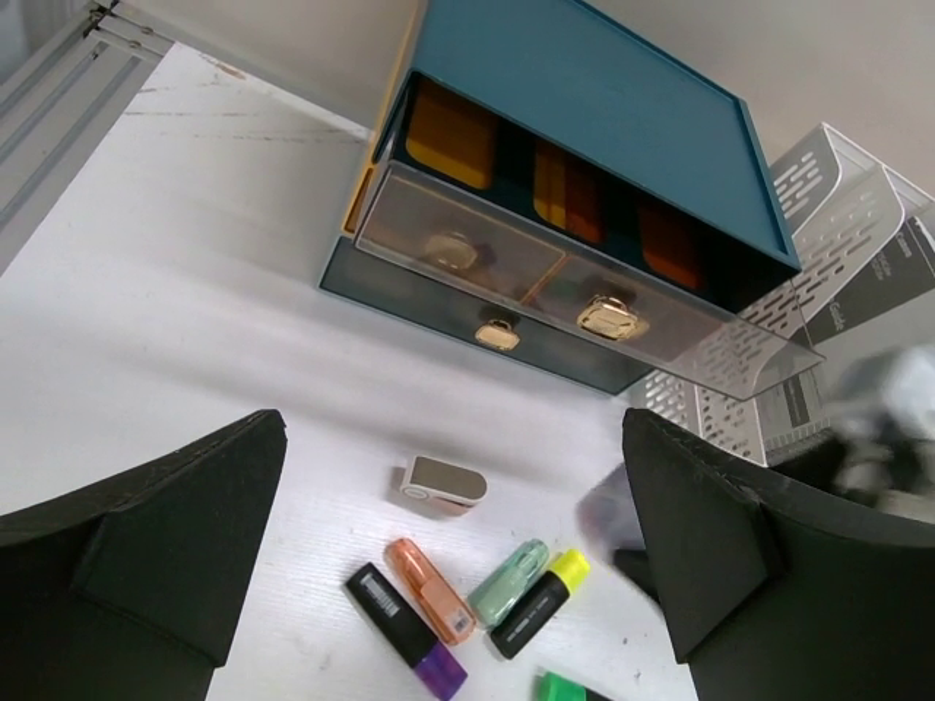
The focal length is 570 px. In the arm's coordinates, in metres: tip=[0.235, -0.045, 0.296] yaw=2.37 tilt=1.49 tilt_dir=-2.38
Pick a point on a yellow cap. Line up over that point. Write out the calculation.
Yellow cap: pixel (570, 568)
Spot straight below the gripper: (265, 610)
Error right in the picture: about 0.233 m
Error up in the picture: about 0.048 m
Picture right, in the arm's axes = (cos(yaw), sin(yaw)) = (cos(2.37), sin(2.37)) = (-0.717, 0.697)
Picture up, in the arm's axes = (-sin(yaw), cos(yaw)) = (-0.697, -0.717)
Move = error right * picture right + error up * picture up = 0.233 * (-0.717, 0.697) + 0.048 * (-0.697, -0.717) = (-0.201, 0.128) m
Goal = tip + move = (0.235, -0.045) + (-0.201, 0.128) = (0.034, 0.083) m
Length of the move = sqrt((-0.201)^2 + 0.128^2) = 0.238 m
Lined up before moving (within 0.02 m)? 0.238 >= 0.02, so no
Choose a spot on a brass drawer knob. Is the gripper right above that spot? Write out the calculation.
Brass drawer knob: pixel (605, 317)
Spot straight below the gripper: (265, 610)
Error right in the picture: about 0.222 m
Error up in the picture: about 0.234 m
Picture right, in the arm's axes = (cos(yaw), sin(yaw)) = (cos(2.37), sin(2.37)) = (-0.717, 0.697)
Picture up, in the arm's axes = (-sin(yaw), cos(yaw)) = (-0.697, -0.717)
Move = error right * picture right + error up * picture up = 0.222 * (-0.717, 0.697) + 0.234 * (-0.697, -0.717) = (-0.322, -0.013) m
Goal = tip + move = (0.235, -0.045) + (-0.322, -0.013) = (-0.087, -0.058) m
Length of the move = sqrt((-0.322)^2 + (-0.013)^2) = 0.322 m
Lined up (within 0.02 m)? 0.322 >= 0.02, so no
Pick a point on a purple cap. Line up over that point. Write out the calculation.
Purple cap: pixel (440, 671)
Spot straight below the gripper: (265, 610)
Error right in the picture: about 0.119 m
Error up in the picture: about -0.031 m
Picture right, in the arm's axes = (cos(yaw), sin(yaw)) = (cos(2.37), sin(2.37)) = (-0.717, 0.697)
Picture up, in the arm's axes = (-sin(yaw), cos(yaw)) = (-0.697, -0.717)
Move = error right * picture right + error up * picture up = 0.119 * (-0.717, 0.697) + (-0.031) * (-0.697, -0.717) = (-0.064, 0.105) m
Goal = tip + move = (0.235, -0.045) + (-0.064, 0.105) = (0.171, 0.060) m
Length of the move = sqrt((-0.064)^2 + 0.105^2) = 0.123 m
Lined up before moving (within 0.02 m)? 0.123 >= 0.02, so no
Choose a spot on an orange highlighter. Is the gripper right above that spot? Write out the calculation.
Orange highlighter: pixel (453, 619)
Spot straight below the gripper: (265, 610)
Error right in the picture: about 0.128 m
Error up in the picture: about 0.002 m
Picture right, in the arm's axes = (cos(yaw), sin(yaw)) = (cos(2.37), sin(2.37)) = (-0.717, 0.697)
Picture up, in the arm's axes = (-sin(yaw), cos(yaw)) = (-0.697, -0.717)
Move = error right * picture right + error up * picture up = 0.128 * (-0.717, 0.697) + 0.002 * (-0.697, -0.717) = (-0.093, 0.088) m
Goal = tip + move = (0.235, -0.045) + (-0.093, 0.088) = (0.142, 0.043) m
Length of the move = sqrt((-0.093)^2 + 0.088^2) = 0.128 m
Lined up (within 0.02 m)? 0.128 >= 0.02, so no
